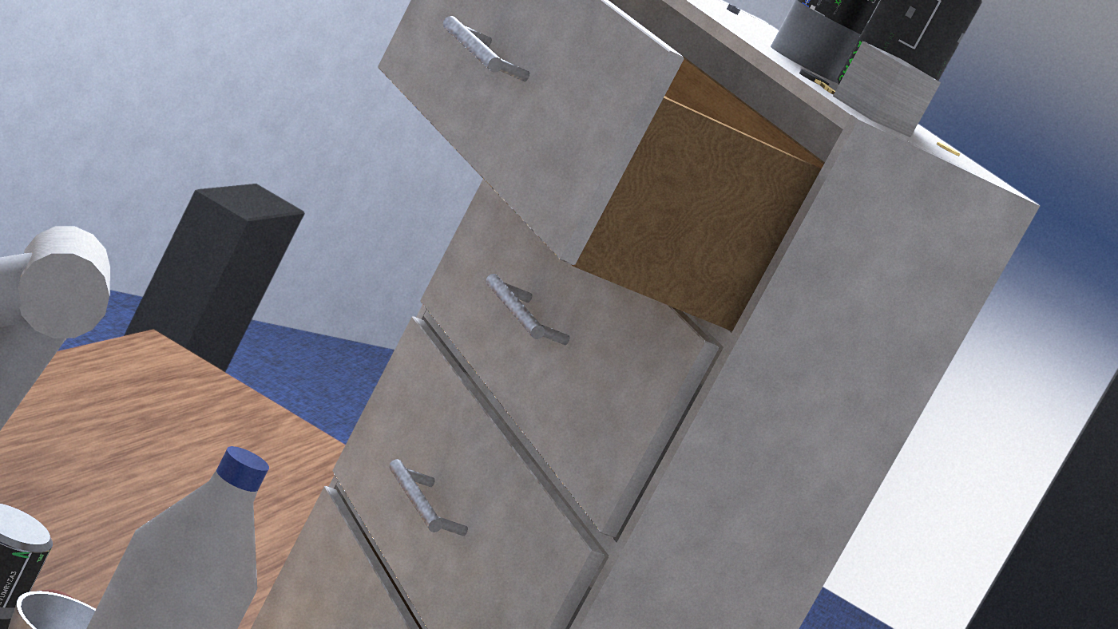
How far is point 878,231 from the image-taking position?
5.364ft

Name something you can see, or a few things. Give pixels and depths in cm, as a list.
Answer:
- key (817, 81): 170.8 cm

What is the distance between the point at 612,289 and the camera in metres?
1.769

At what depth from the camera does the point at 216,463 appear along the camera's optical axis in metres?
2.508

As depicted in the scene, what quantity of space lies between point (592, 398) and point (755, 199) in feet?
0.705

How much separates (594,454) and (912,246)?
26.6 centimetres

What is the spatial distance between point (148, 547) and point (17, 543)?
24.7cm

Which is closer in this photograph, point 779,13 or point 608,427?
point 608,427

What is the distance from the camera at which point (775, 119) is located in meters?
1.996

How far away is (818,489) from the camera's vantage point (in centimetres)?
170.1

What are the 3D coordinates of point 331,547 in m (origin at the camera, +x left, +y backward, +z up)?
(0.188, -2.019, -0.193)

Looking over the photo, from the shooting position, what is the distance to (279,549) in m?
2.369

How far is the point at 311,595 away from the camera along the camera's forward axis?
2020 mm

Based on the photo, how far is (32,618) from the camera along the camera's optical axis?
5.724 feet

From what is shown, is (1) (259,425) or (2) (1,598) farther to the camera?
(1) (259,425)

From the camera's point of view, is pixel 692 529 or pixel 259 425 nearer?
pixel 692 529

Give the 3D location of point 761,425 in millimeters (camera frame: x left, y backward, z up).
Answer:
(-138, -1663, -76)

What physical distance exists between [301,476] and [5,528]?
2.751 ft
